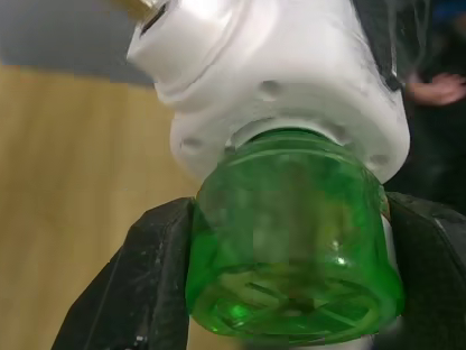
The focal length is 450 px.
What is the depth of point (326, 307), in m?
0.08
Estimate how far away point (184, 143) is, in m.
0.11
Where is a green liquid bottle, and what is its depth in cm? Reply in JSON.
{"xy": [289, 246], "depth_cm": 7.2}
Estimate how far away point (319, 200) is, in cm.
7.8
